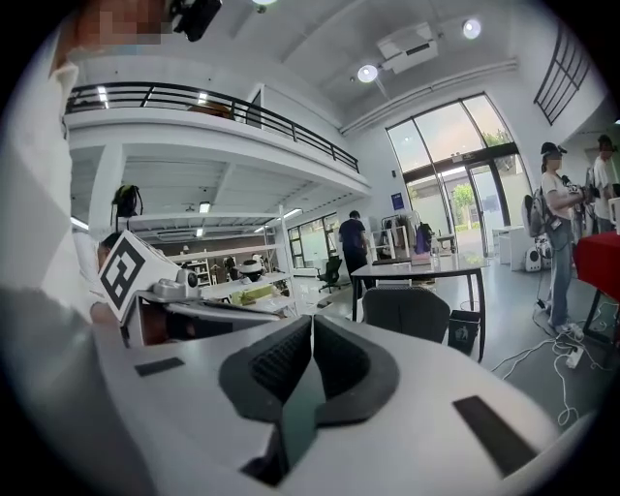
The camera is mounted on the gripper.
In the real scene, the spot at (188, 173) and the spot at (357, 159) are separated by 4.93 m, point to point.
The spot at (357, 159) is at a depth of 4.61 m.
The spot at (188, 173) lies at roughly 1.98 m from the camera.
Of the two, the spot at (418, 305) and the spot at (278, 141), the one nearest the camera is the spot at (418, 305).
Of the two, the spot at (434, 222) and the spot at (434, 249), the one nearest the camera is the spot at (434, 249).
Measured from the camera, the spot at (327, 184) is 3.25 m away.
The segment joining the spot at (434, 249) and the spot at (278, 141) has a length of 2.50 m.
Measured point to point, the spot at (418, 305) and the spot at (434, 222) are 4.29 m apart.
